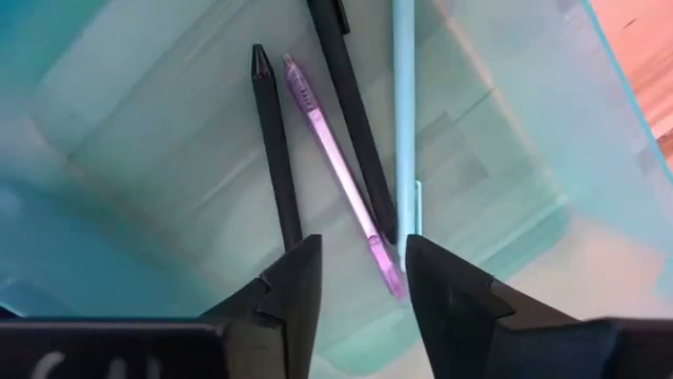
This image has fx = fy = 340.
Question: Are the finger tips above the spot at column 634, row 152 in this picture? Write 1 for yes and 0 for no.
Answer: 0

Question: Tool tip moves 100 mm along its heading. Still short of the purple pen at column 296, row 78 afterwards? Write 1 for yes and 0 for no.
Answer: 0

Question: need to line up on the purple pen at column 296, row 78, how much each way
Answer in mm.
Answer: left: 29, up: 51

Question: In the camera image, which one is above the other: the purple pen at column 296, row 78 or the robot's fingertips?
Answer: the purple pen at column 296, row 78

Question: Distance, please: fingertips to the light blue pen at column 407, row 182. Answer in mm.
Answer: 67

